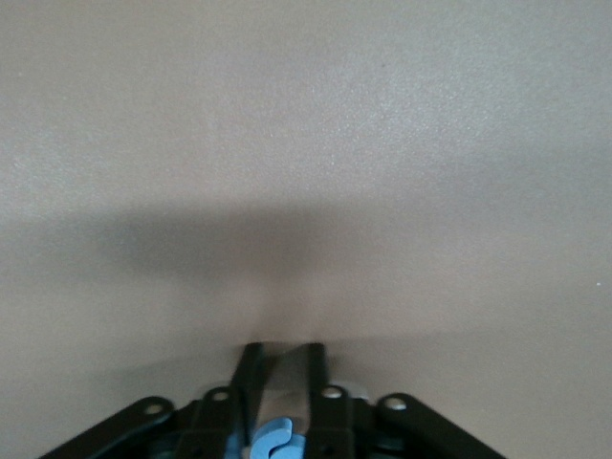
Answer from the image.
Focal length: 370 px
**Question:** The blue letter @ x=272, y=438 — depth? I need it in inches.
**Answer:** 6.0 in

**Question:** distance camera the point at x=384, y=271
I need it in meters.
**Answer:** 0.149 m

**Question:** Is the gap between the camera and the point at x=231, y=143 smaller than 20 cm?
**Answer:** yes

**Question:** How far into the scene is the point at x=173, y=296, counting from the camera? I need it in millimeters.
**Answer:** 152 mm

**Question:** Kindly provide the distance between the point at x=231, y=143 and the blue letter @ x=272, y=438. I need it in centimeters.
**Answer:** 12.1 cm

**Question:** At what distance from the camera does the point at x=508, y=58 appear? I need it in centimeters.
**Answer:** 13.8 cm

